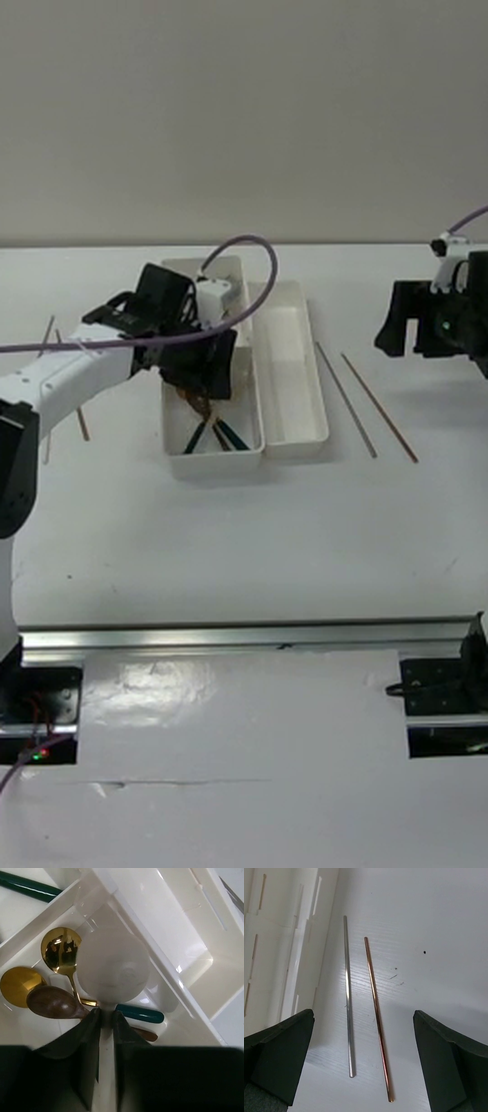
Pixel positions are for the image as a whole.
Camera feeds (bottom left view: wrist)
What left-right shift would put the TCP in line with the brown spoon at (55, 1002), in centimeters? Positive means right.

-4.9

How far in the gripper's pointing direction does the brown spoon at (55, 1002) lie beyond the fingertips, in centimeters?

2.9

